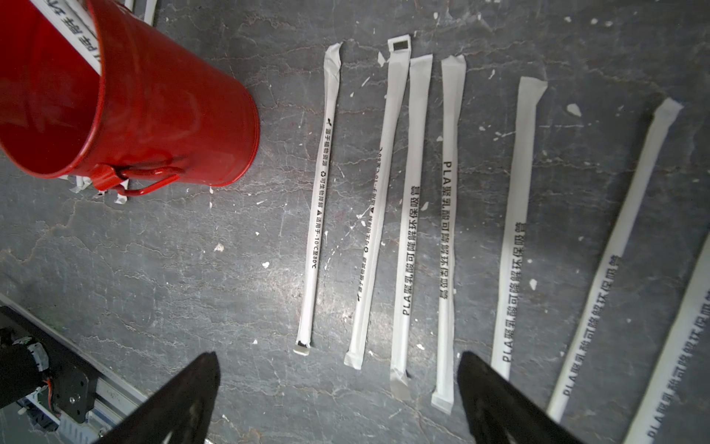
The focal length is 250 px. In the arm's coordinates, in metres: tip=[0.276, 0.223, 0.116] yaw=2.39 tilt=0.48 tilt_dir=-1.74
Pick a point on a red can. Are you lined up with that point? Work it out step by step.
Red can: at (161, 119)
Spot straight below the gripper: (380, 282)
Error right in the image ≈ -0.109 m
Error up in the image ≈ 0.099 m
Image right, in the arm's axes = (cos(yaw), sin(yaw)) = (cos(2.39), sin(2.39)) = (-0.731, 0.683)
Image up, in the arm's axes = (-sin(yaw), cos(yaw)) = (-0.683, -0.731)
Move = error right * image right + error up * image up = -0.109 * (-0.731, 0.683) + 0.099 * (-0.683, -0.731) = (0.012, -0.147) m
Goal = tip + move = (0.276, 0.223) + (0.012, -0.147) = (0.288, 0.076) m
Distance to move = sqrt(0.012^2 + (-0.147)^2) = 0.147 m
Lined up (within 0.02 m)? 0.147 >= 0.02, so no
